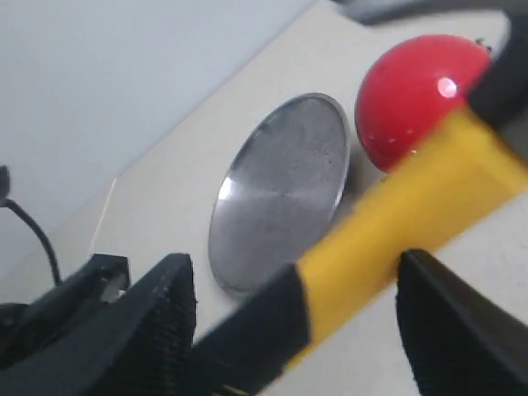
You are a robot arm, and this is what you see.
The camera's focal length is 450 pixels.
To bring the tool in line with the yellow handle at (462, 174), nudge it right.
